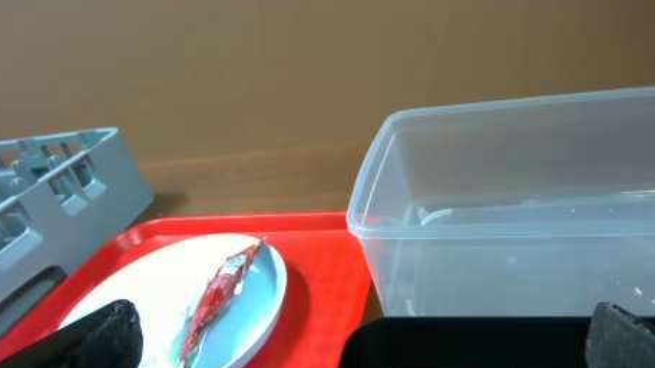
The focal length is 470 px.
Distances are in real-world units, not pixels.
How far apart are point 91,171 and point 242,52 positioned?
0.233 meters

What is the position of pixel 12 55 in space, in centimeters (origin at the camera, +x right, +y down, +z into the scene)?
(-45.7, -18.9, 69.8)

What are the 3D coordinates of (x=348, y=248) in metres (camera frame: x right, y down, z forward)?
(0.021, 0.058, 0.428)

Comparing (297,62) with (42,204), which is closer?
(42,204)

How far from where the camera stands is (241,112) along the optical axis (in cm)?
66.1

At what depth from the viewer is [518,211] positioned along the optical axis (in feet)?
1.344

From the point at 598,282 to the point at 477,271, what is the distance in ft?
0.211

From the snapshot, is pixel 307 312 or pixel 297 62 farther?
pixel 297 62

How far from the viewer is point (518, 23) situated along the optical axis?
0.518 meters

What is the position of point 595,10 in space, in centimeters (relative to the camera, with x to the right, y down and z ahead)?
(30.5, -19.7, 49.2)

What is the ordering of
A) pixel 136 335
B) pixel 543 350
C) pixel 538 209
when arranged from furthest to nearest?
pixel 538 209
pixel 543 350
pixel 136 335

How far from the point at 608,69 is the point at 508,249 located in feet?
1.318

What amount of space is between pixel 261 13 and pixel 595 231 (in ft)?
1.573

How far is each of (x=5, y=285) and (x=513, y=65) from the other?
56.7cm

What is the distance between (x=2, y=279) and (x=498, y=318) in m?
0.410

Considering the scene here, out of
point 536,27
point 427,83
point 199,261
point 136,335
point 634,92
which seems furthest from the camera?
point 427,83

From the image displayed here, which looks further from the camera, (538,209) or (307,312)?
(538,209)

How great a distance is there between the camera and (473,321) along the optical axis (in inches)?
10.72

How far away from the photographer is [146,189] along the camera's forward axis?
60.4 cm

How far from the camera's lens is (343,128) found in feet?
2.093

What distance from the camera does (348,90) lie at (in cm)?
60.9

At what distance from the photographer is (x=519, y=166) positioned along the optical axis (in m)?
0.400

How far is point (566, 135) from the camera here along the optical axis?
0.374 m
